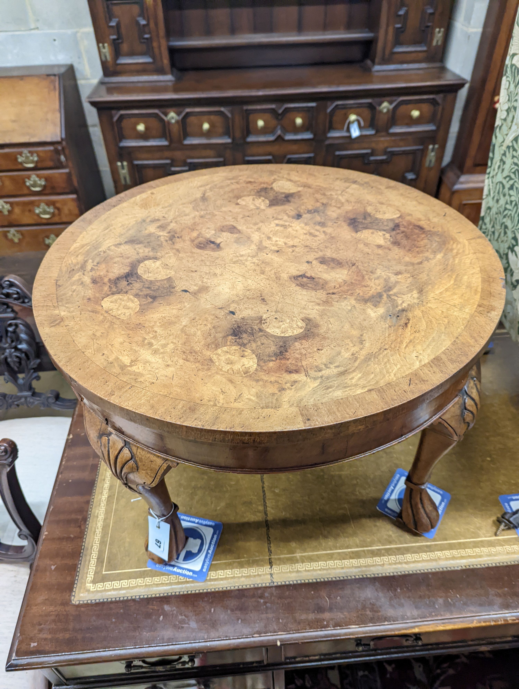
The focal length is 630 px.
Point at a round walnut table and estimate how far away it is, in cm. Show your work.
Pixel: (271, 326)
Edges: (40, 330), (498, 320)
Span in pixels = sqrt((498 - 40)^2 + (330 - 320)^2) = 458 px
Physical span ≈ 72.3 cm
Distance = focal length * physical span / span in pixels = 630 * 72.3 / 458 = 99.5 cm
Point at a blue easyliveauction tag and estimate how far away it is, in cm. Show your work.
Pixel: (194, 549)
Edges: (178, 575), (211, 519)
Span in pixels = sqrt((211 - 178)^2 + (575 - 519)^2) = 65 px
Physical span ≈ 11.8 cm
Distance = focal length * physical span / span in pixels = 630 * 11.8 / 65 = 114.4 cm
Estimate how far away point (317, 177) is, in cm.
135.4
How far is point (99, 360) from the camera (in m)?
0.916
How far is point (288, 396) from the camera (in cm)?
86.4
